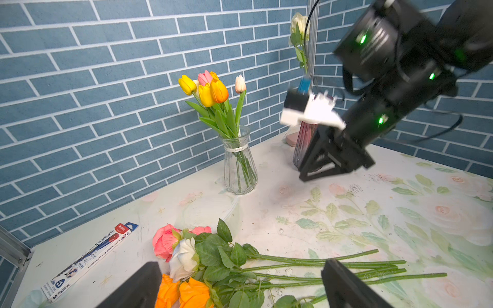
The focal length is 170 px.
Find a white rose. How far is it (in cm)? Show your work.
Location: (183, 265)
Endpoints: (169, 262), (197, 257)
Span in the image = √((197 - 169)² + (262 - 257)²) = 28 px
Real span ≈ 5.0 cm
Distance = focal length × real span / span in the image = 170 × 5.0 / 28 = 30.4 cm
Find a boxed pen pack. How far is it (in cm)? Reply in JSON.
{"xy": [57, 286], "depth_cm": 37.2}
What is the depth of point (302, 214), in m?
0.451
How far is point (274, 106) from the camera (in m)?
0.830
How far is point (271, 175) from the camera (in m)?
0.596
